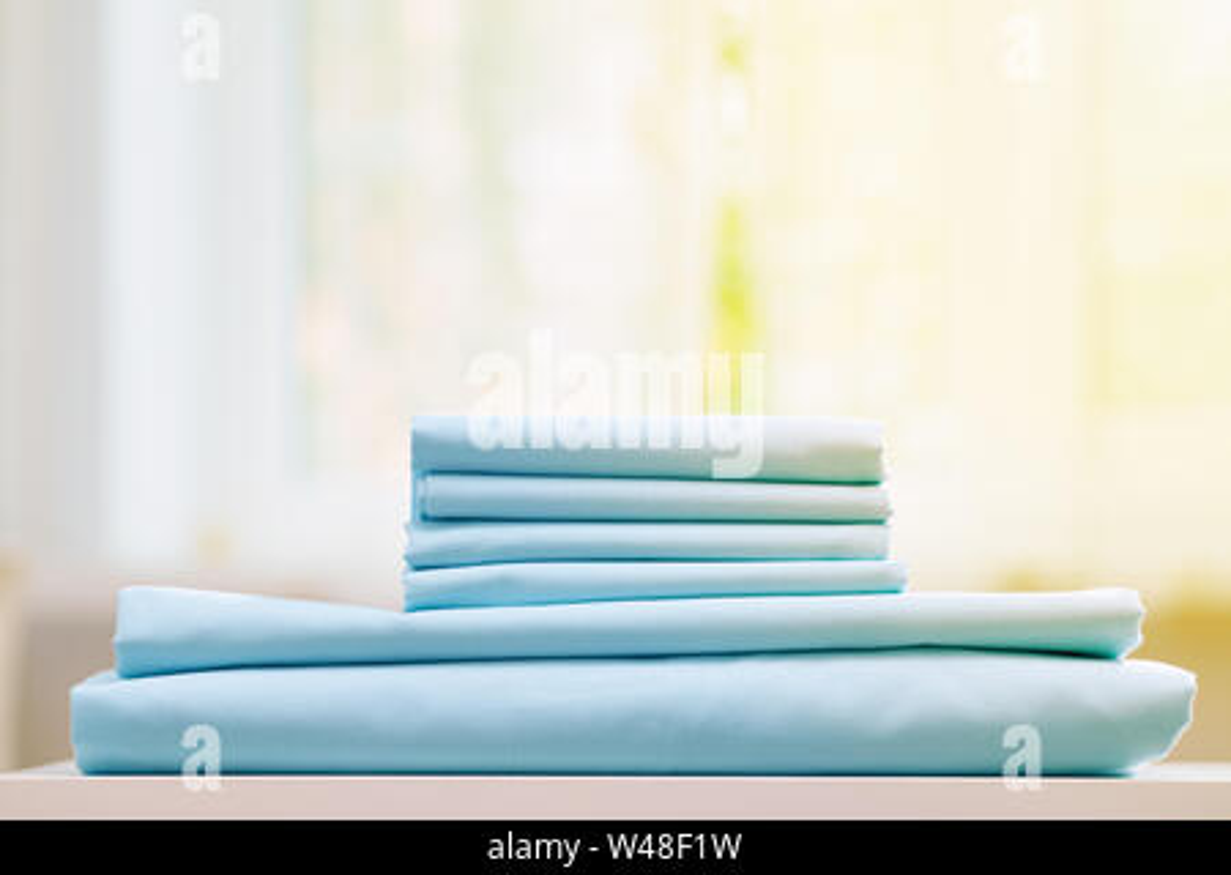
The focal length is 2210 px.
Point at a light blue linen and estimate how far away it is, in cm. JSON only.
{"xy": [646, 712], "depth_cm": 85.7}
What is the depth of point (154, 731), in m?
0.869
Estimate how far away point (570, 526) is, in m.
0.930
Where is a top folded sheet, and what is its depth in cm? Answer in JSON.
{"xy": [652, 444], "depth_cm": 93.9}
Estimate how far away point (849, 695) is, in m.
0.863
